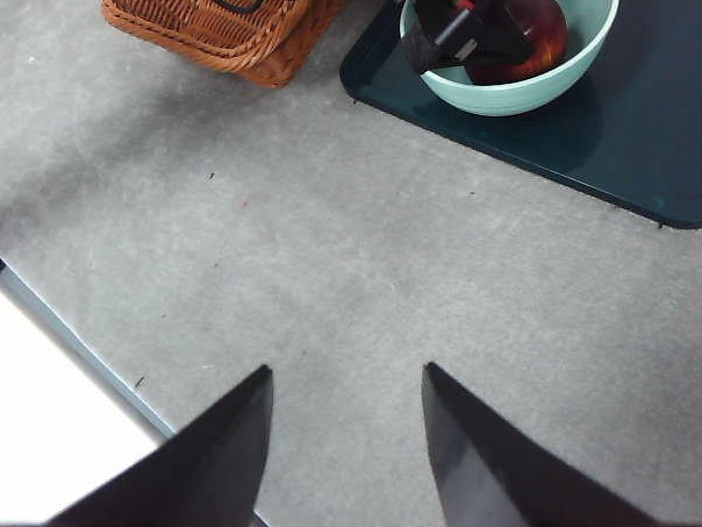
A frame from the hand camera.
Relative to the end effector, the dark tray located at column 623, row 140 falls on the right.
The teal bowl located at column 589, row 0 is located 29 cm from the end effector's fingertips.
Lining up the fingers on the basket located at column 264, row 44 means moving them 5 cm left and 8 cm up.
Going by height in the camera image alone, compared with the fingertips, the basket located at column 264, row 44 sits higher.
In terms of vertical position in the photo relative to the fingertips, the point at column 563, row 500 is further down.
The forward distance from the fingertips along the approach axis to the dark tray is 21 cm.
